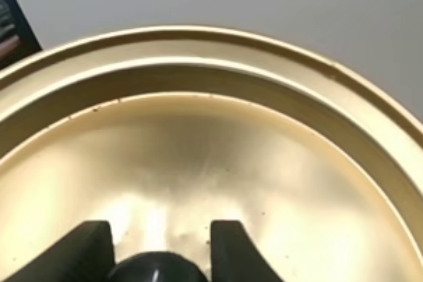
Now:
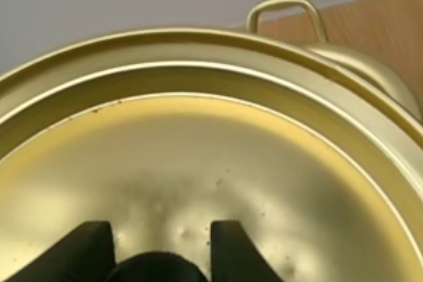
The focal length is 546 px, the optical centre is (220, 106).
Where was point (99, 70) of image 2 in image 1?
moved
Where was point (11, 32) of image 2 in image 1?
hidden
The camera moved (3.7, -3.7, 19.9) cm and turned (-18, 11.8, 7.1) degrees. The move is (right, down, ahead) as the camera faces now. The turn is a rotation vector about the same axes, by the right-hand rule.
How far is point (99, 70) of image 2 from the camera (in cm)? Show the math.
In image 1: it moved, so can't triangulate
Estimated depth ≈ 16.0 cm
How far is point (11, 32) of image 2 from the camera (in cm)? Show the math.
In image 1: hidden, so can't triangulate
Estimated depth ≈ 53.5 cm
